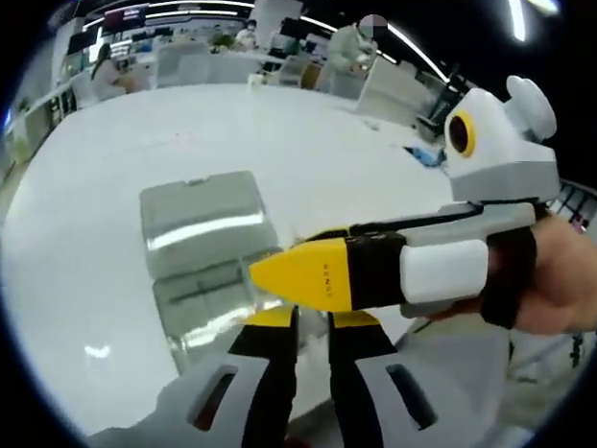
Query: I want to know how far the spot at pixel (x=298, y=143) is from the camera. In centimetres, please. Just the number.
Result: 53.6
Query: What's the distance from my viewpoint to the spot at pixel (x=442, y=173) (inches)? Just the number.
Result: 32.2
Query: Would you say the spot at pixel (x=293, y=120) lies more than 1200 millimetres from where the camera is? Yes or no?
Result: No.
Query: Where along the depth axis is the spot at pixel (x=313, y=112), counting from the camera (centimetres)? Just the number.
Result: 77.1
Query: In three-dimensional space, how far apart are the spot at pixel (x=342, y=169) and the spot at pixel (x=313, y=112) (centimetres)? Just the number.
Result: 42.5
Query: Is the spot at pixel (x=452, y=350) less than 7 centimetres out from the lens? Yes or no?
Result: No.
